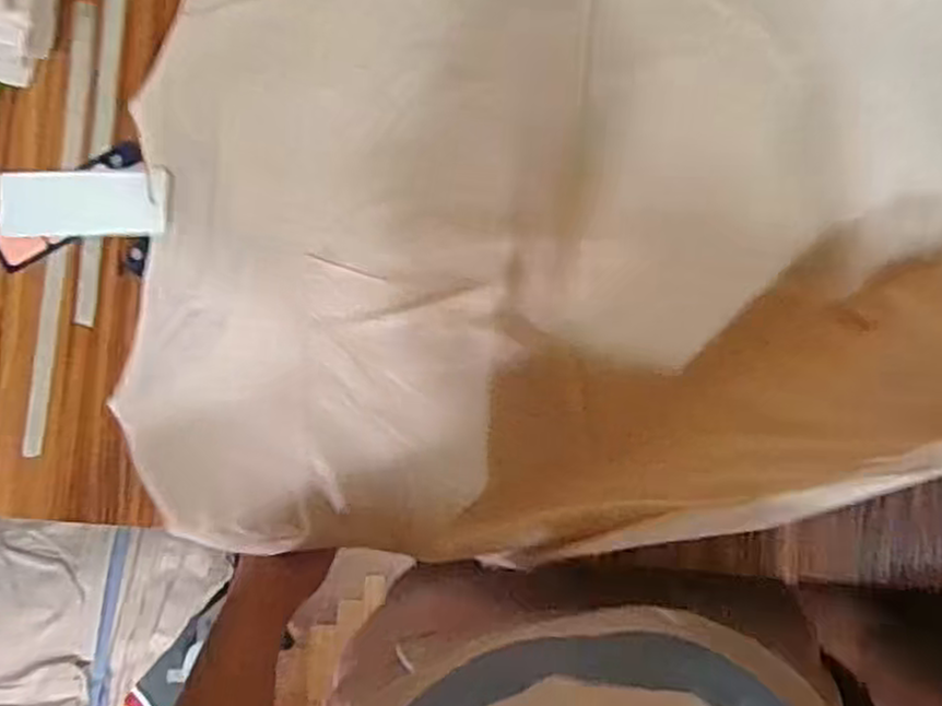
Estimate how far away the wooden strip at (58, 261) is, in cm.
55.2
